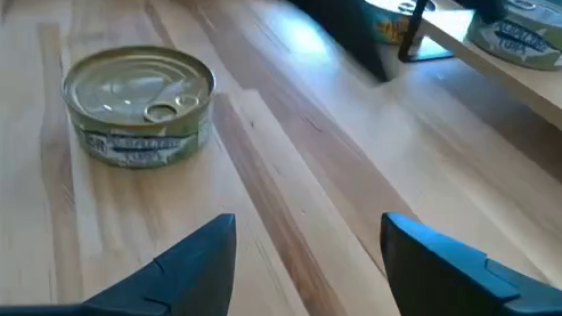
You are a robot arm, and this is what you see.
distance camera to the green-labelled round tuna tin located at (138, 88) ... 8.7 in
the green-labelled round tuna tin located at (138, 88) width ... 2.9 in
